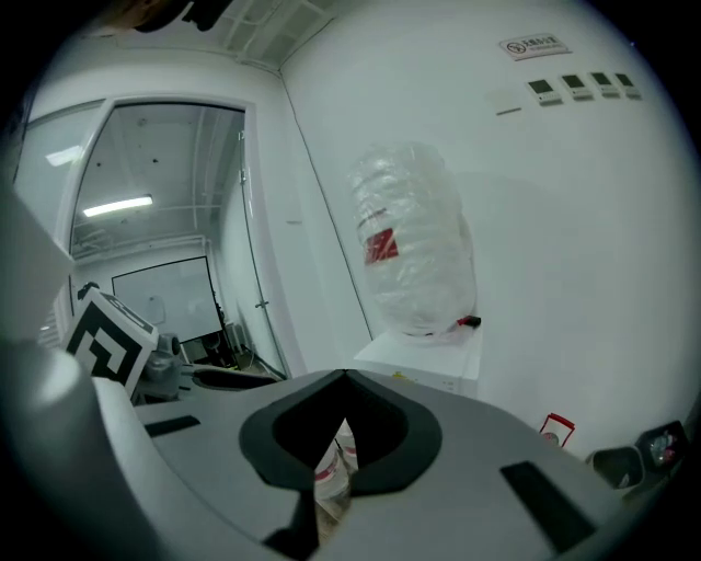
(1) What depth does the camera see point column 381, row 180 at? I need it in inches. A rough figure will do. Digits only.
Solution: 12
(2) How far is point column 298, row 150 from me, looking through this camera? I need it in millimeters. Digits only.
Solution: 760
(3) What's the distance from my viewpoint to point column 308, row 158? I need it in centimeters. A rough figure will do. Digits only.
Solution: 72
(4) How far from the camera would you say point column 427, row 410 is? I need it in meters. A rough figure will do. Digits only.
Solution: 0.05
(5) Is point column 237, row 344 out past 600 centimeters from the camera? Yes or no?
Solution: no
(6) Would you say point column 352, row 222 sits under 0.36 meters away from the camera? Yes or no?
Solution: no
